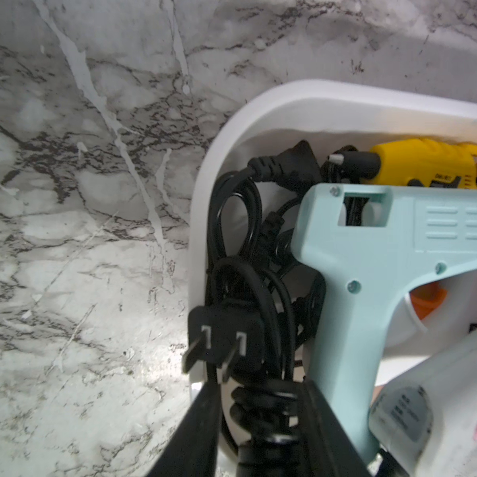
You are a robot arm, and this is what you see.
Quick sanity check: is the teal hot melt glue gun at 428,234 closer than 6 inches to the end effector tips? yes
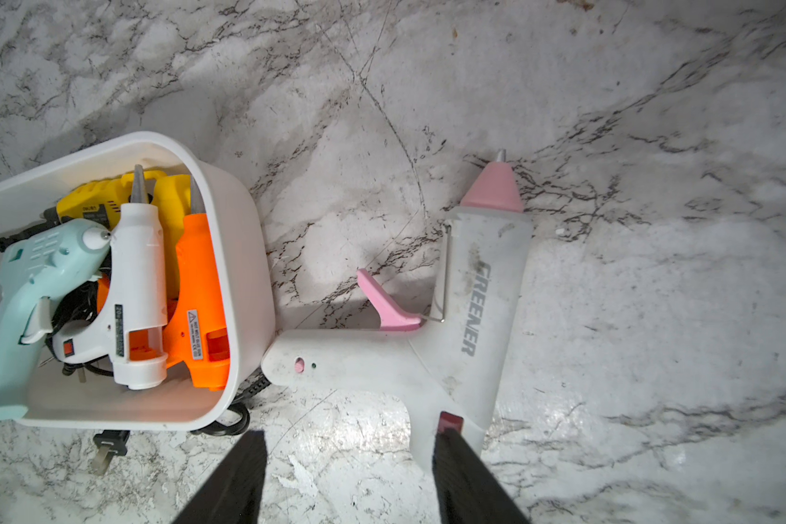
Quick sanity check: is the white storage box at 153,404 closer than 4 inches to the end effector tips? no
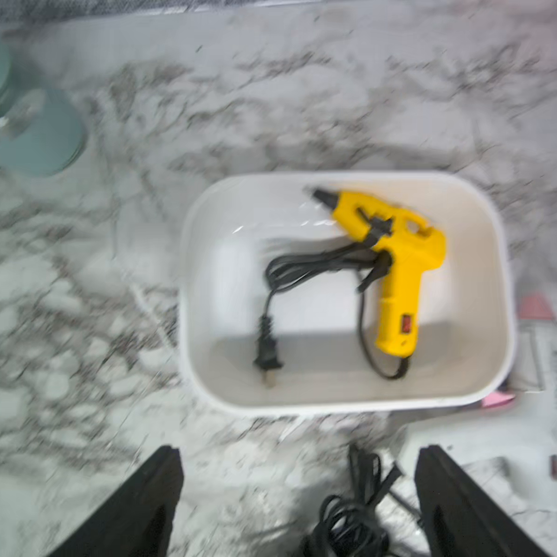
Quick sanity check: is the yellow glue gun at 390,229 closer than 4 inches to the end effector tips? no
